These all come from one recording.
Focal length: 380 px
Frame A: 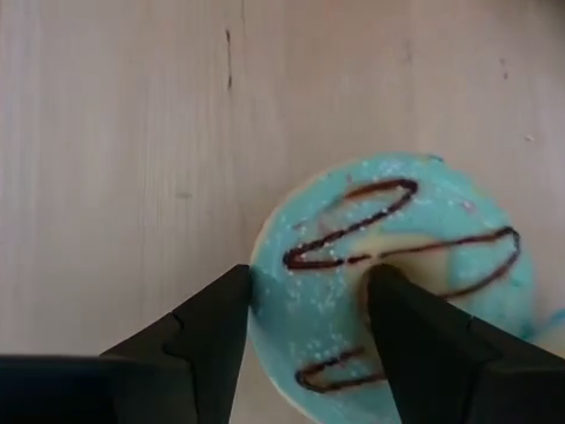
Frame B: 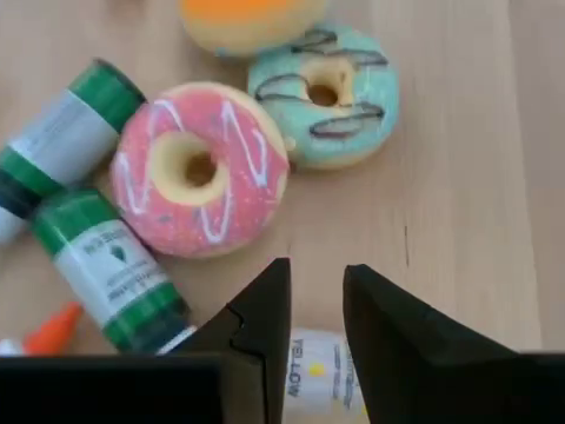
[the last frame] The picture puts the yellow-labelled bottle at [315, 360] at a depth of 0.16 metres.
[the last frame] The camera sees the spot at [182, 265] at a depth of 0.20 metres.
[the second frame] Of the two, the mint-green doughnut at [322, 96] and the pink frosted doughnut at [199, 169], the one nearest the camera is the pink frosted doughnut.
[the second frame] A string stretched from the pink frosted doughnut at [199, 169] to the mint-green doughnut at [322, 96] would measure 0.08 metres.
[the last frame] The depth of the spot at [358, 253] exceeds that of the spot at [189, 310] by 0.03 metres.
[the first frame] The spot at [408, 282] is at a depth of 0.09 metres.
